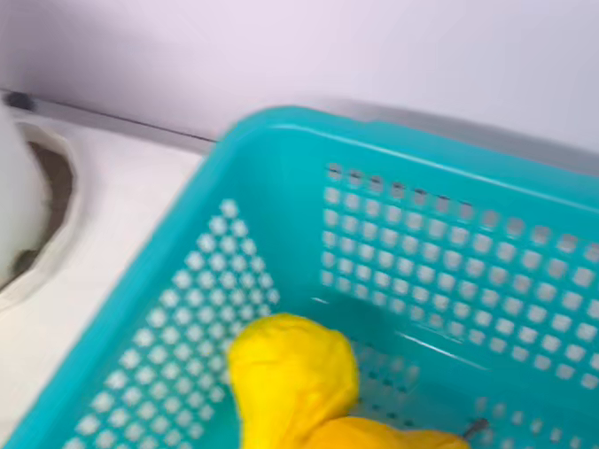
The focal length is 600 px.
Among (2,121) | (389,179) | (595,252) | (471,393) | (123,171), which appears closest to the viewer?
(595,252)

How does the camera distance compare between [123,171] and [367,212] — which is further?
[123,171]

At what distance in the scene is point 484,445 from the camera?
300mm

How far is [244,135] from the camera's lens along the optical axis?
29.5cm

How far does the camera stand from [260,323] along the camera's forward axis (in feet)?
0.94

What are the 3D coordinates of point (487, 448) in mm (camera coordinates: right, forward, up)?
(92, 299, -105)

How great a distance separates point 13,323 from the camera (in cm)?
36.8

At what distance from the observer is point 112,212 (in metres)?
0.42

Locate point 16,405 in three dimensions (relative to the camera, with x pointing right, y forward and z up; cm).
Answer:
(-17.2, 33.4, -10.2)

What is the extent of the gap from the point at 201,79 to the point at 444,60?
173 millimetres

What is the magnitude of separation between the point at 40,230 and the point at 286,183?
0.20 metres

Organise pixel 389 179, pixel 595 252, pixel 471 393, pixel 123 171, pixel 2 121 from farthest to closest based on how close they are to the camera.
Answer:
pixel 123 171
pixel 2 121
pixel 471 393
pixel 389 179
pixel 595 252

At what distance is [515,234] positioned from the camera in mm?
274

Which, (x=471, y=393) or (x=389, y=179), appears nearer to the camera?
(x=389, y=179)

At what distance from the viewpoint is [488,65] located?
1.133 ft

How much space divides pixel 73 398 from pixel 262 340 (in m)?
0.09

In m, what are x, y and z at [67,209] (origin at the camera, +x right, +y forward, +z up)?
(-0.162, 0.402, 0.009)

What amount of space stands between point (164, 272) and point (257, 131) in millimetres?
80

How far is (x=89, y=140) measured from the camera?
463 millimetres

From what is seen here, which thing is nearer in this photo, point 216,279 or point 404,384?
point 216,279

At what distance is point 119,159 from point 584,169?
30.7 cm

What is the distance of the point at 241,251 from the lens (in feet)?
1.01

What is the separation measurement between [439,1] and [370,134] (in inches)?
3.50
